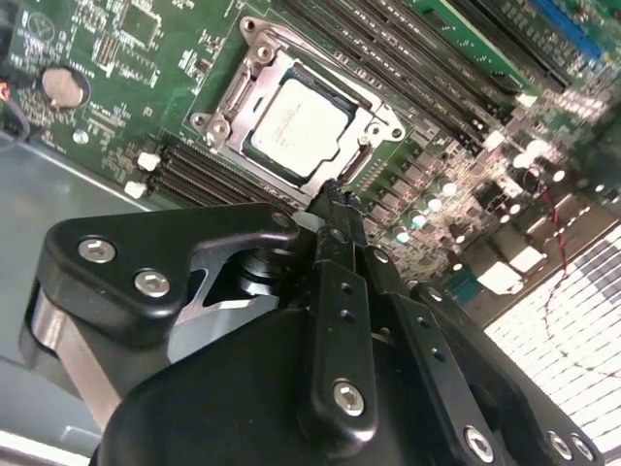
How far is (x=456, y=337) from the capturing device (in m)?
0.10

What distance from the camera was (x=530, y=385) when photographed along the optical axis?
9.1cm

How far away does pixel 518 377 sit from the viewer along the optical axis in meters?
0.09

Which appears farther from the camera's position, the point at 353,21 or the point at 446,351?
the point at 353,21

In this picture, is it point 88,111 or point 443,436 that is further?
point 88,111

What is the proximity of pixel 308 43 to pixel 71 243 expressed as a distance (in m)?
0.16

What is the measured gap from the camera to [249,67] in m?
0.19

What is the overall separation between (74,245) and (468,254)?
23.4cm

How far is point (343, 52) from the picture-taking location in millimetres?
191

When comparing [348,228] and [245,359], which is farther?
[348,228]

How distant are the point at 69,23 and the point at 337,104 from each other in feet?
0.45

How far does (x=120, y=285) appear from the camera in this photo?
6.6 centimetres

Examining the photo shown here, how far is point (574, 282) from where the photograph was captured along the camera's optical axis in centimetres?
20.7

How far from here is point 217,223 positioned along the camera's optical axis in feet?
0.31

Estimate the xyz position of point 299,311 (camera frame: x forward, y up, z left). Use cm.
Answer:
(8.6, -1.8, 0.2)

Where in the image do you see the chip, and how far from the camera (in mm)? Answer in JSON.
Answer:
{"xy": [299, 124], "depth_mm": 203}

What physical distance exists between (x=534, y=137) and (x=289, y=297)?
18.2 cm

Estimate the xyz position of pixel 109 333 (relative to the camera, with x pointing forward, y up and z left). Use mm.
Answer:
(67, -18, 35)
